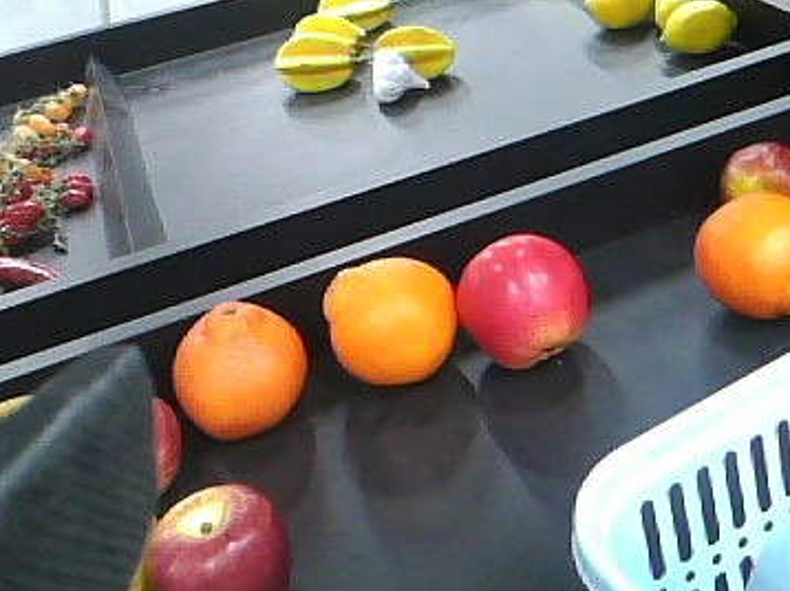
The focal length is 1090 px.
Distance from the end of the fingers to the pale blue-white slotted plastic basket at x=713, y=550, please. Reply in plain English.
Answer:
Straight-line range from the fingertips to the pale blue-white slotted plastic basket at x=713, y=550: 44.5 cm.
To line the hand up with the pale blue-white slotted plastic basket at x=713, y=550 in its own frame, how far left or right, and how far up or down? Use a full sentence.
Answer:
To center the pale blue-white slotted plastic basket at x=713, y=550 on the tool axis, the gripper moves 10.3 cm right and 30.2 cm down.
